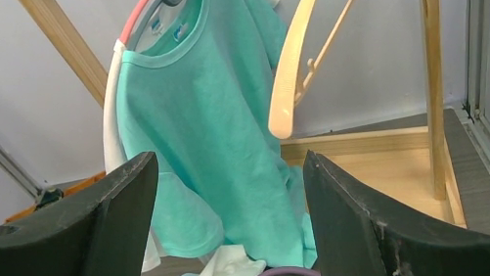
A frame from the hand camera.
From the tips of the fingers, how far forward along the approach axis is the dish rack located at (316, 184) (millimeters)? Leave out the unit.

Not in this picture

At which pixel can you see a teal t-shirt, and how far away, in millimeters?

(212, 137), 552 mm

